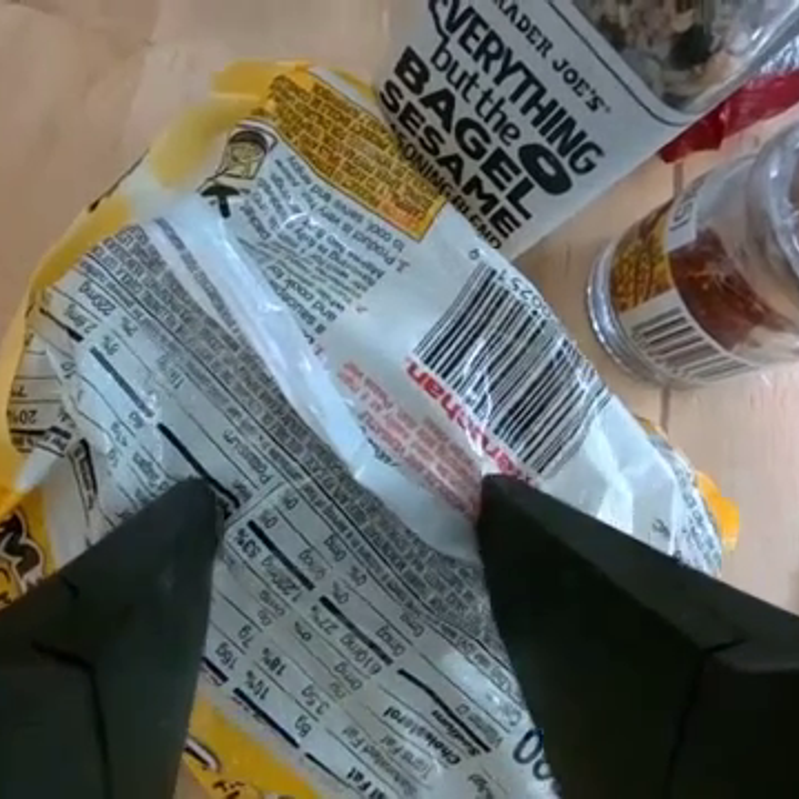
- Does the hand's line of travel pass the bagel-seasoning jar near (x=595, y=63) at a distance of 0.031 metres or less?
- Nope.
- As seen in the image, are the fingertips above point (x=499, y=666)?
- Yep.
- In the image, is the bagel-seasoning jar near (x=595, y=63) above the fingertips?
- Yep.
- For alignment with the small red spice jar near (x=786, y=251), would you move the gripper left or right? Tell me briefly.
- right
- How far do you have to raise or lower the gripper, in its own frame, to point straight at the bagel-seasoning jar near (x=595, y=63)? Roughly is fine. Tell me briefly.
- It's 0.06 metres up in the gripper's frame.
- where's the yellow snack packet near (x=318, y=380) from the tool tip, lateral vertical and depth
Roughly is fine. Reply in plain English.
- Approximately 0.01 metres to the left, 0.02 metres up and 0.00 metres forward.
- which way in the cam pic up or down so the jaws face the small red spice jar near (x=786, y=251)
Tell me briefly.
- Shift up.
